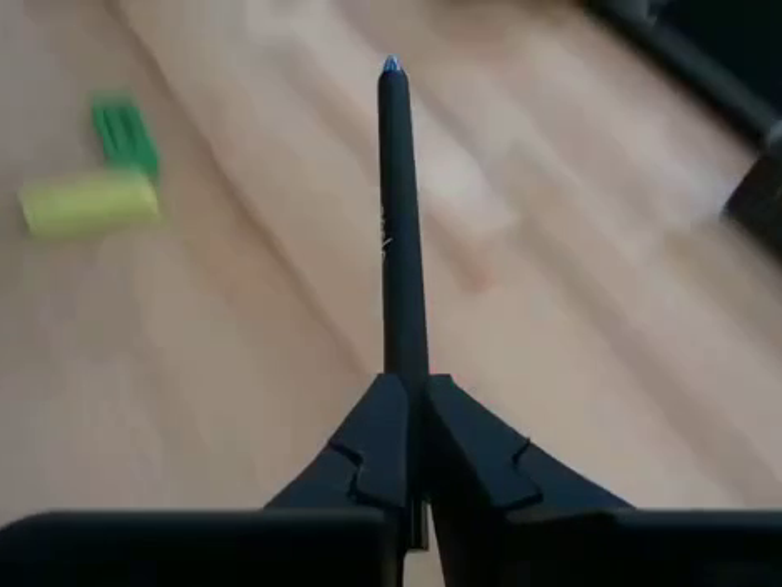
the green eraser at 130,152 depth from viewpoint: 24 cm.
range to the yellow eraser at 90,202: 22 cm.
